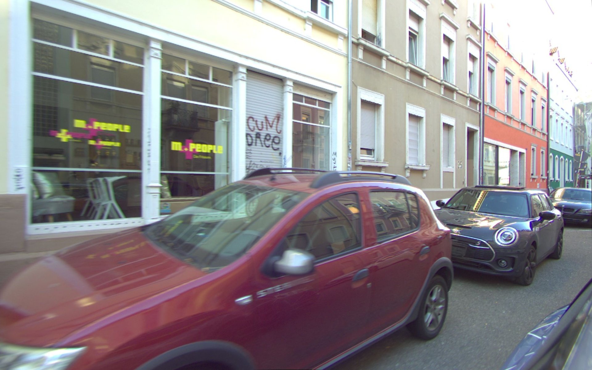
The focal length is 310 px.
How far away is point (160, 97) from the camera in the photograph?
515cm

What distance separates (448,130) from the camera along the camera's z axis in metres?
12.5

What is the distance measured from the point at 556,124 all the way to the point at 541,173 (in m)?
6.46

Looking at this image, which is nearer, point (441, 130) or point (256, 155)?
point (256, 155)

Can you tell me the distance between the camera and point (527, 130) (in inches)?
764

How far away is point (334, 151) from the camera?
317 inches

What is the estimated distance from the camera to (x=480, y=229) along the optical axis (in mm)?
4816

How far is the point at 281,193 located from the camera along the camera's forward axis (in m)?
2.26

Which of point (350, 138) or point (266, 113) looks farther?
point (350, 138)

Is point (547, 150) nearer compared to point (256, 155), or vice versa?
point (256, 155)

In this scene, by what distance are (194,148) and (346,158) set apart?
13.4ft

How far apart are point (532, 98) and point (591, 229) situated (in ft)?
43.1

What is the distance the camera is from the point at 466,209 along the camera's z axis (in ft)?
18.5

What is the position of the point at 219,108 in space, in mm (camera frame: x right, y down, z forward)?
(-1587, -1535, 6684)

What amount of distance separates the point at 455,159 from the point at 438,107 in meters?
2.37

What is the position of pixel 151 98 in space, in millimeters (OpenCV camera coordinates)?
(-2336, -1327, 5081)

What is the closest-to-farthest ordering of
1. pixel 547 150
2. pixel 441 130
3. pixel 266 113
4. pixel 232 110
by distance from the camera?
pixel 232 110 → pixel 266 113 → pixel 441 130 → pixel 547 150

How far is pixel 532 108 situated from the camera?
20.2m

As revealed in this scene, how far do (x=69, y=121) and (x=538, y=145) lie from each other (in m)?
26.5

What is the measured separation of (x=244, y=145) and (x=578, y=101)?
40.5 metres

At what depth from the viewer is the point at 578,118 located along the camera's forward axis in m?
30.8

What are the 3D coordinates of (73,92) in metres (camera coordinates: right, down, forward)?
(-5.86, -2.28, 8.21)

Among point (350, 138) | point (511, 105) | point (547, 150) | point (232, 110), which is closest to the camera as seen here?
point (232, 110)
